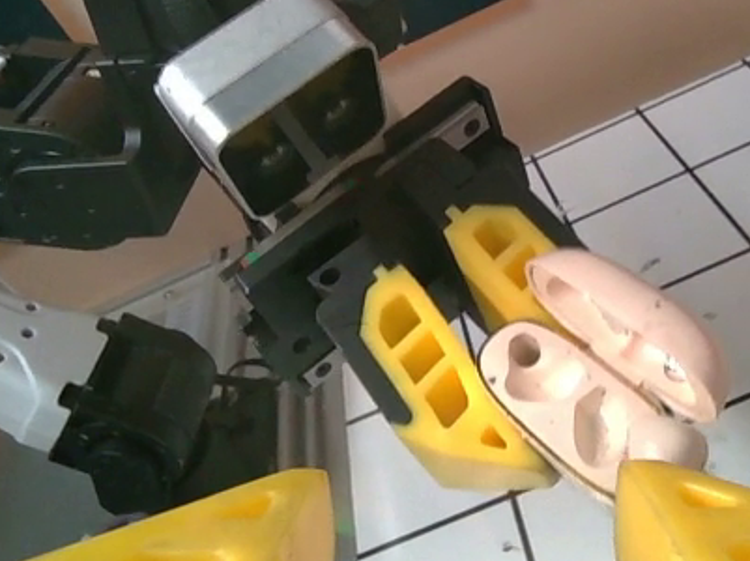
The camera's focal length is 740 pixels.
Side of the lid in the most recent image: right.
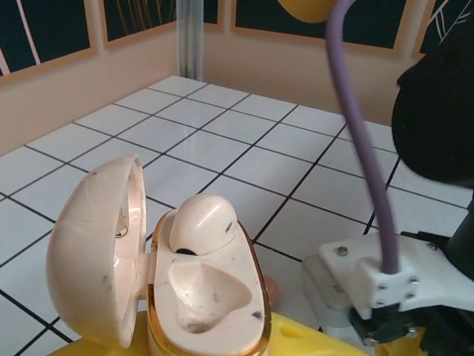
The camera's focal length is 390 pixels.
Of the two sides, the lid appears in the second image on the left.
